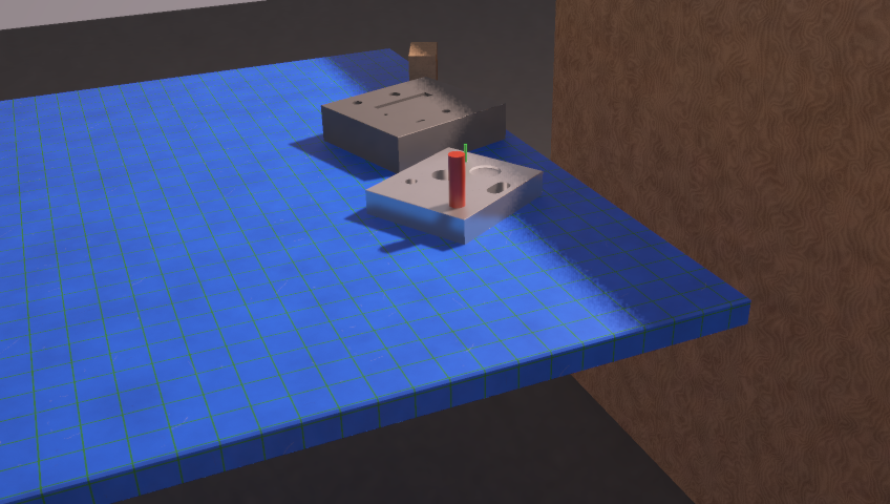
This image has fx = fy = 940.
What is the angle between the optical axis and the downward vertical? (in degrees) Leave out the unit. 62
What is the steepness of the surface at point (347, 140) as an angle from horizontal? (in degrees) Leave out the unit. 90
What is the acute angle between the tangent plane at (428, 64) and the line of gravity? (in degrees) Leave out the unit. 0
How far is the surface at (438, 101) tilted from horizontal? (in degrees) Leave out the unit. 0
